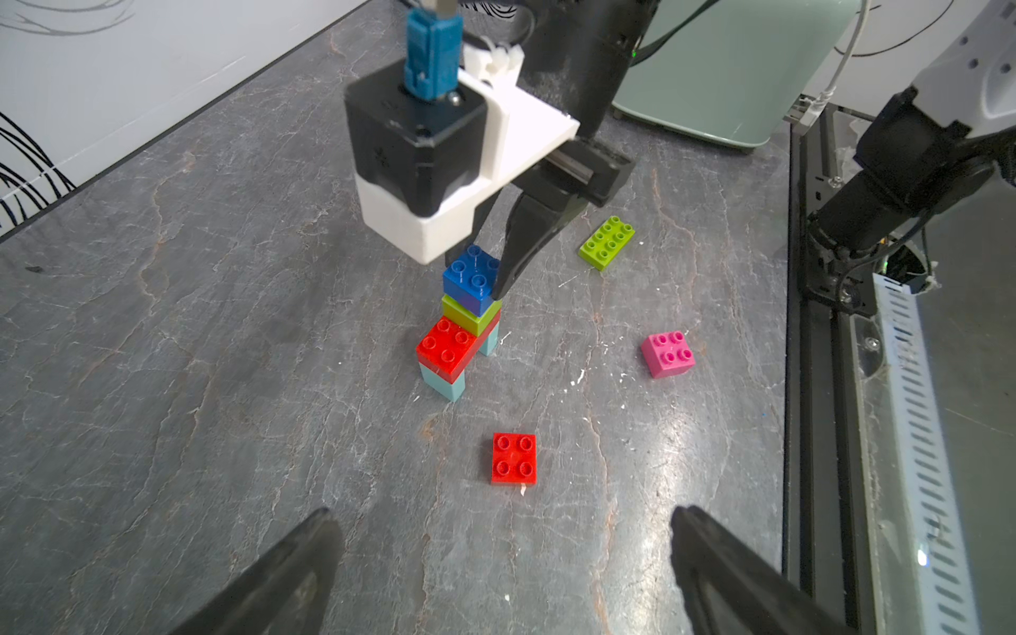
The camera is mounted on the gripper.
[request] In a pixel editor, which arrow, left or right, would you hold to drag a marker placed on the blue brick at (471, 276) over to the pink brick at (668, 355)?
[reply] right
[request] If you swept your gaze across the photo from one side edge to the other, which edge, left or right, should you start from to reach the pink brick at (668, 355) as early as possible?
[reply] right
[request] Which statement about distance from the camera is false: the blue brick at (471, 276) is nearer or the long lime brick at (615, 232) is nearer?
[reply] the long lime brick is nearer
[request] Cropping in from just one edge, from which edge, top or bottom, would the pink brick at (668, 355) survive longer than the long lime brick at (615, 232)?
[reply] top
